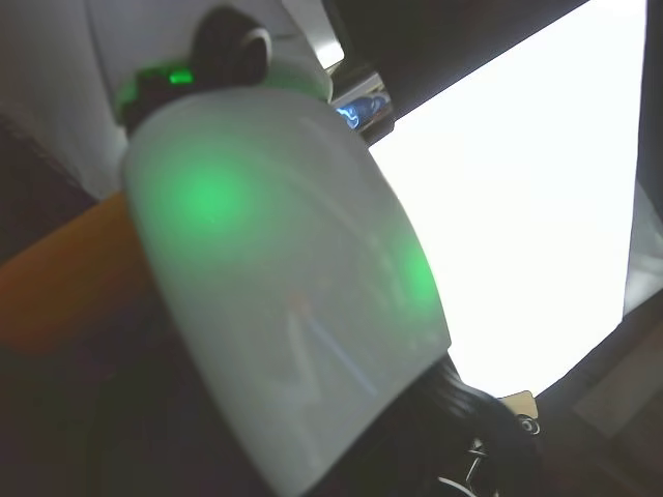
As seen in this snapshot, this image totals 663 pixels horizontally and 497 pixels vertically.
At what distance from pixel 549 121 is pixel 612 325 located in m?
0.449

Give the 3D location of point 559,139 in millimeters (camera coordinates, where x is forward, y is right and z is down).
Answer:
(396, 254, -165)

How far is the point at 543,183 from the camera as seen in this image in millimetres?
416

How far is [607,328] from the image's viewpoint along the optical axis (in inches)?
24.40

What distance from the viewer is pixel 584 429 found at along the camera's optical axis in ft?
5.396

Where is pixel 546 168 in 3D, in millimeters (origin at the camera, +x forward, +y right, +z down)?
(408, 244, -134)

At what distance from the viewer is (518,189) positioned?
40.6cm

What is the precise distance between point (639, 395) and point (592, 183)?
174.9 cm

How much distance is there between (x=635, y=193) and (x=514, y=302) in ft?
0.831

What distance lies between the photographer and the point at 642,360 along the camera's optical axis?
5.399ft

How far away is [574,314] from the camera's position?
559 mm

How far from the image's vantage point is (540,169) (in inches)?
15.88

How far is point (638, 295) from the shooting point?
60.1cm

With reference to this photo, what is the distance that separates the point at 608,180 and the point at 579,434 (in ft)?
5.560

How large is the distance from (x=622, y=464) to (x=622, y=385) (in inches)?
14.36

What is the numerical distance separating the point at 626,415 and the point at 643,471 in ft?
0.800

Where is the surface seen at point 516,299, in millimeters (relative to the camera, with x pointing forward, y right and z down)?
(490, 246, 30)

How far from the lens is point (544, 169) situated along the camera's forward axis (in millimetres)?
406
